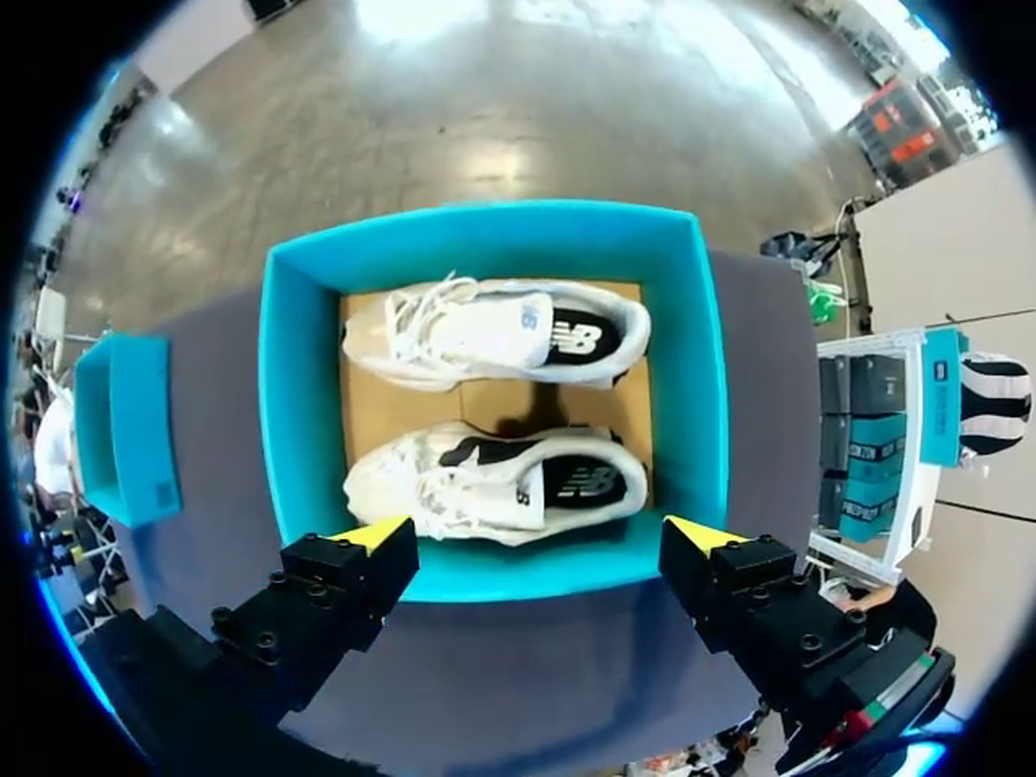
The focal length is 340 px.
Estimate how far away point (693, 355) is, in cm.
27.4
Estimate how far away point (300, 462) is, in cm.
25.1
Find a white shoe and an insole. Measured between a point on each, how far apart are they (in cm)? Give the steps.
White shoe: pixel (465, 481), depth ≈ 26.2 cm
Insole: pixel (585, 339), depth ≈ 26.3 cm
Offset in the image plane ≈ 14.7 cm
Depth offset = 26.3 - 26.2 = 0.1 cm
Total distance = √(offset in the image plane² + depth offset²) = √(14.7² + 0.1²) = 14.7 cm
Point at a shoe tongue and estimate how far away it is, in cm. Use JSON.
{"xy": [491, 331], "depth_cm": 25.3}
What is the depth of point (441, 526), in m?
0.26
